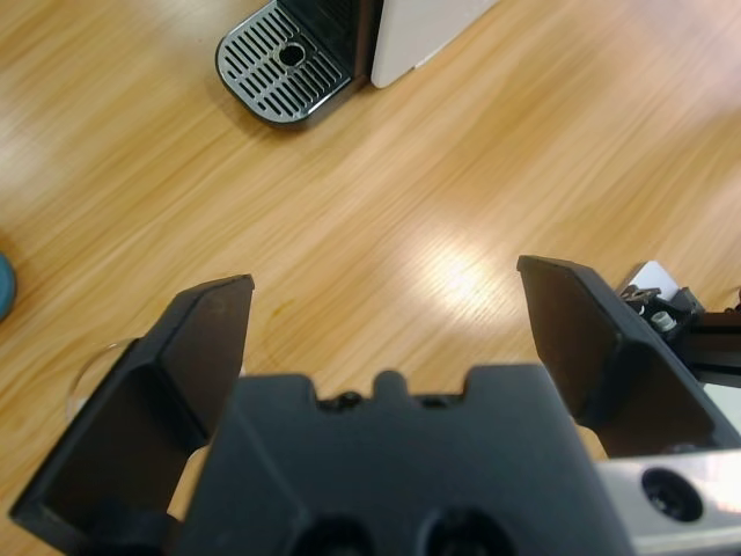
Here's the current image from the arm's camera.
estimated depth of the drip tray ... 0.25 meters.
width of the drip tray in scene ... 0.08 meters.
